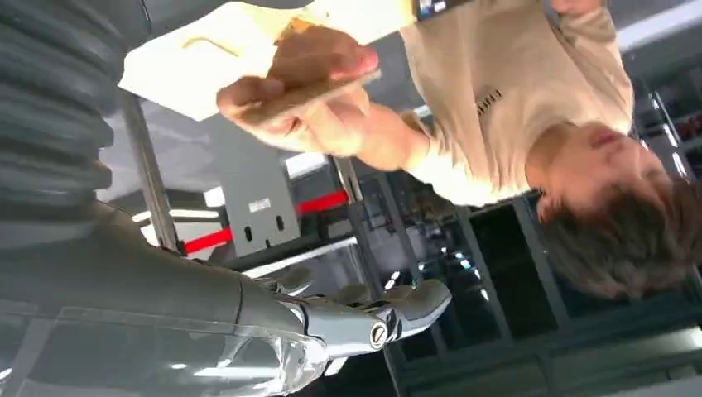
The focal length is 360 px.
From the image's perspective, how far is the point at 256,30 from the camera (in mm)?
468

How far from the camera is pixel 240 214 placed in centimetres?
109.7

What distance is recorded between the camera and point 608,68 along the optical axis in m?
0.680

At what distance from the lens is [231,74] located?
55.2 cm

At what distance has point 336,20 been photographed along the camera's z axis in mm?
510

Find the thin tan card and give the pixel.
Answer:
(310, 93)

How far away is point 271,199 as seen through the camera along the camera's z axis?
3.601 feet

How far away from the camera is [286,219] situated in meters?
1.079
